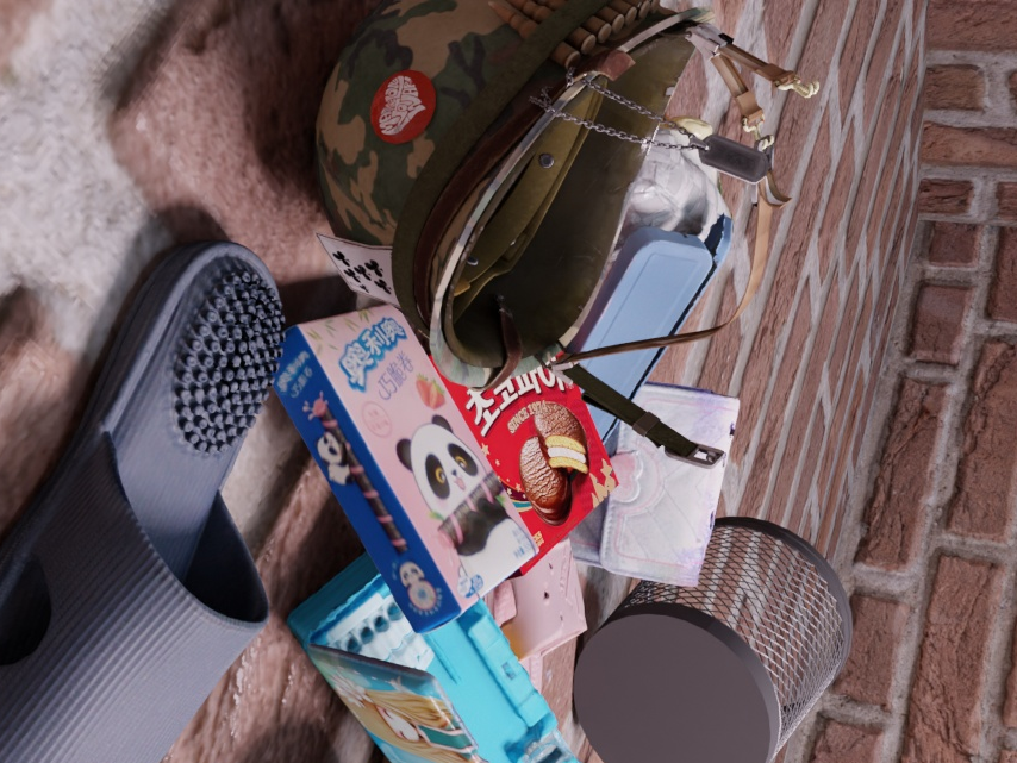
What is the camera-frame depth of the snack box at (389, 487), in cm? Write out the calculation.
Edge pixels: (320, 318), (479, 600)
True size parallel to the image plane ~ 15.9 cm
Size in pixels = sqrt((479 - 320)**2 + (600 - 318)**2) = 324 px
Focal length ~ 1090 px
Distance from the camera = focal length * true size / size in pixels = 1090 * 15.9 / 324 = 53.5 cm
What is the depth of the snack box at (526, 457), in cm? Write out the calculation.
Edge pixels: (448, 380), (520, 574)
True size parallel to the image plane ~ 12.8 cm
Size in pixels = sqrt((520 - 448)**2 + (574 - 380)**2) = 207 px
Distance from the camera = focal length * true size / size in pixels = 1090 * 12.8 / 207 = 67.4 cm
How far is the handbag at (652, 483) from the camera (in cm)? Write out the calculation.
Edge pixels: (675, 385), (627, 577)
True size parallel to the image plane ~ 16.1 cm
Size in pixels = sqrt((675 - 627)**2 + (577 - 385)**2) = 198 px
Distance from the camera = focal length * true size / size in pixels = 1090 * 16.1 / 198 = 88.6 cm
